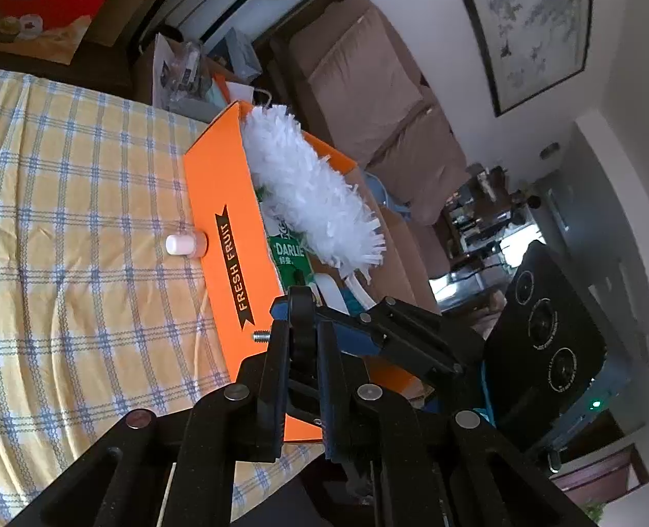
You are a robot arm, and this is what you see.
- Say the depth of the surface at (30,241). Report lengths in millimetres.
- 145 millimetres.
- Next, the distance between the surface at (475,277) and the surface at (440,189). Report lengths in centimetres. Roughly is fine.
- 187 centimetres.
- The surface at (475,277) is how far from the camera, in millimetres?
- 3404 millimetres.
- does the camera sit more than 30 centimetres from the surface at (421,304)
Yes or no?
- Yes.
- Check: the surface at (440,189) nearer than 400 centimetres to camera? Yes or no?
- Yes.
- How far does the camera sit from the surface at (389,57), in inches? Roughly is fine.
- 37 inches.
